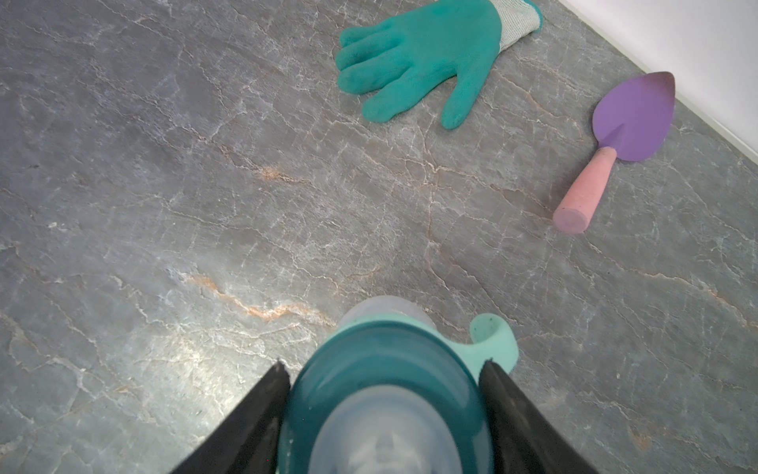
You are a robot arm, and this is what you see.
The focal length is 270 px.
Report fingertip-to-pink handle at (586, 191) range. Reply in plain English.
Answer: It measures 231 millimetres.
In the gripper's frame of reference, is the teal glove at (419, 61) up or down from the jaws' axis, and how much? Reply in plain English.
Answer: Roughly 109 millimetres up.
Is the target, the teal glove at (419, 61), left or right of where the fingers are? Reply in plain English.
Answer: Going by the photo, right.
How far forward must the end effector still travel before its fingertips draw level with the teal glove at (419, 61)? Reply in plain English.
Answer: 233 millimetres.
